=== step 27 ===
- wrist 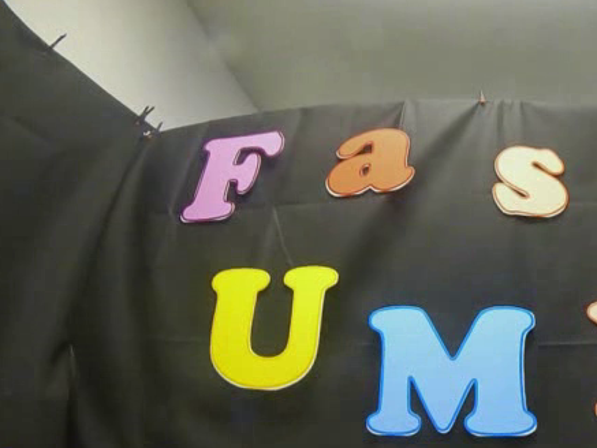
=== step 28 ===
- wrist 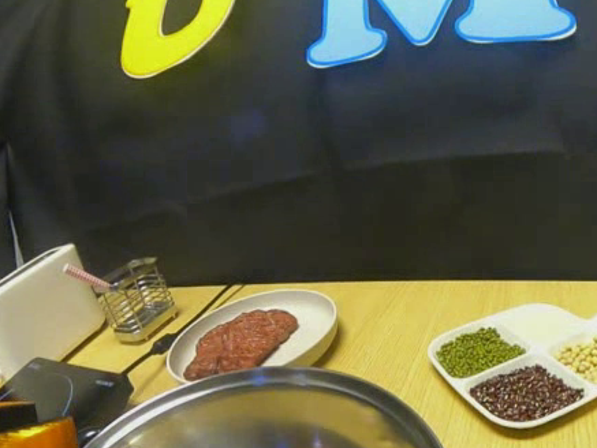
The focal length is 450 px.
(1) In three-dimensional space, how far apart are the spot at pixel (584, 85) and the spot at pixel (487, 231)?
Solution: Straight line: 26 centimetres.
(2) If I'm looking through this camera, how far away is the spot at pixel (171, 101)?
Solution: Roughly 76 centimetres.
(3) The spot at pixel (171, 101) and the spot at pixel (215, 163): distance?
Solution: Looks like 17 centimetres.
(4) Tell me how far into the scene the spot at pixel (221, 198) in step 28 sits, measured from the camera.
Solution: About 76 centimetres.
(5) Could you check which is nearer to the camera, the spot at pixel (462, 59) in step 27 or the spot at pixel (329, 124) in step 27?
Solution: The spot at pixel (329, 124) in step 27 is the nearer one.
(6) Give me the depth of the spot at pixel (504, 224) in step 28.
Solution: Roughly 53 centimetres.
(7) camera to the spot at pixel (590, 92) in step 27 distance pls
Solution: The spot at pixel (590, 92) in step 27 sits about 220 centimetres away.
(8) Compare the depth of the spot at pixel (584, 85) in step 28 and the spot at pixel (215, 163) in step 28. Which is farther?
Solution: It would be the spot at pixel (215, 163) in step 28.
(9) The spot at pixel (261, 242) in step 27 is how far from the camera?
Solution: I'd say 116 centimetres.
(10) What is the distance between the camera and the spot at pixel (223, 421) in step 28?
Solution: It's 31 centimetres away.
